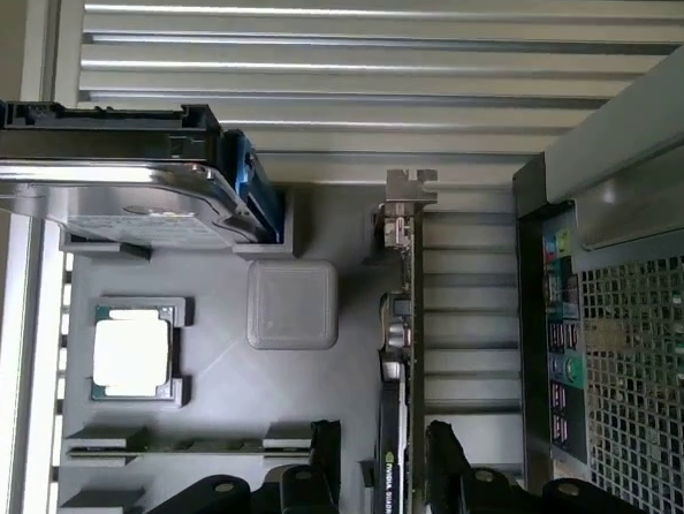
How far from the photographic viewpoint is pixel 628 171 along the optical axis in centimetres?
18.2

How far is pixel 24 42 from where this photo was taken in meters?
0.312

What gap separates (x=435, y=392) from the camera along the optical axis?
282mm

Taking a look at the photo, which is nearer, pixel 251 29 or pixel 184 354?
pixel 184 354

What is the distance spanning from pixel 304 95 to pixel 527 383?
23.2cm

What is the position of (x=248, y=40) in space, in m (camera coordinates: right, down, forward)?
(-0.064, -0.147, 0.310)

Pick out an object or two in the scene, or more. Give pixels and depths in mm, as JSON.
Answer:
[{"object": "gpu", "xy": [402, 331], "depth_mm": 211}, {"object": "silver bracket", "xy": [408, 191], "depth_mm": 168}, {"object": "processor chip", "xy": [133, 353], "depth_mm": 262}]

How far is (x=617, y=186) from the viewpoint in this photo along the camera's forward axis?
20.1 cm

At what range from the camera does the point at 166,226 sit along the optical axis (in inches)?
8.10

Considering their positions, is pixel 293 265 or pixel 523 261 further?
pixel 523 261

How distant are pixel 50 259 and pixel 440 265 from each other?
0.819ft

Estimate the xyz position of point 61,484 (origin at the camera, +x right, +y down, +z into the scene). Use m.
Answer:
(-0.166, 0.135, 0.264)

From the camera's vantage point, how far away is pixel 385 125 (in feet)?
0.995

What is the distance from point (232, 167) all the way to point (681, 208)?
0.533 feet

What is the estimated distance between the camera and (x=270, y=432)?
0.880ft

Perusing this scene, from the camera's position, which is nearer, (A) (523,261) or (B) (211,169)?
(B) (211,169)

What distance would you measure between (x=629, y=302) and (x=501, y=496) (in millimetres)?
143

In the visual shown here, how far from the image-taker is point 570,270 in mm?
244
